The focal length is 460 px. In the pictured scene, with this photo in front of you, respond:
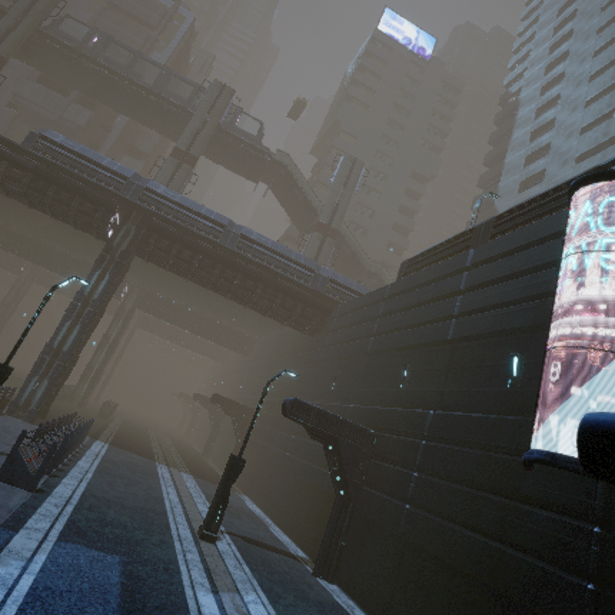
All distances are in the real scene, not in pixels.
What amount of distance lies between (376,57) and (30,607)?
73.8 meters

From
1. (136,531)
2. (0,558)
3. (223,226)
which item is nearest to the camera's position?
(0,558)

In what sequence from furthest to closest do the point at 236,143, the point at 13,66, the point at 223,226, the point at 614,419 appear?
the point at 13,66, the point at 236,143, the point at 223,226, the point at 614,419

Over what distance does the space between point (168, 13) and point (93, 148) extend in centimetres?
2080

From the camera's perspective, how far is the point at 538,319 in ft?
39.7

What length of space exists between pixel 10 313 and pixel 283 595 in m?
56.1

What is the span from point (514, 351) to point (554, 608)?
585 cm

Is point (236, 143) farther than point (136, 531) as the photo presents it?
Yes

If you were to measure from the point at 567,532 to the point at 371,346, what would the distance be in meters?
12.2

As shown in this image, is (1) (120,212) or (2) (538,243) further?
(1) (120,212)

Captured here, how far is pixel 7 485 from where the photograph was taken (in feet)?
39.4

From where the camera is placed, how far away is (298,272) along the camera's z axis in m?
27.5

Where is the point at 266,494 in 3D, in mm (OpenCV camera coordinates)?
(-2237, 9955, 26036)

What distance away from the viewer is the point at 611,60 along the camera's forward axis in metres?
36.5

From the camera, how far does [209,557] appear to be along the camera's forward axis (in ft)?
43.0

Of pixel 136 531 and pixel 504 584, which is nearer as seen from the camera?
pixel 504 584

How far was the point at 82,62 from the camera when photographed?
38228 mm

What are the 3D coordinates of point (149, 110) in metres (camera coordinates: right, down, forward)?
(-14.86, -18.60, 41.09)

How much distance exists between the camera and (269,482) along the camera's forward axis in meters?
26.4

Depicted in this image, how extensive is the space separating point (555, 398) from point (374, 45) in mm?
68980

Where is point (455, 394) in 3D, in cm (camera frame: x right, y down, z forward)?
(452, 255, 1442)

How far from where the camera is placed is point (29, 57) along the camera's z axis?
38538 millimetres

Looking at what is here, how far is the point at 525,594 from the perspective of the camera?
959cm
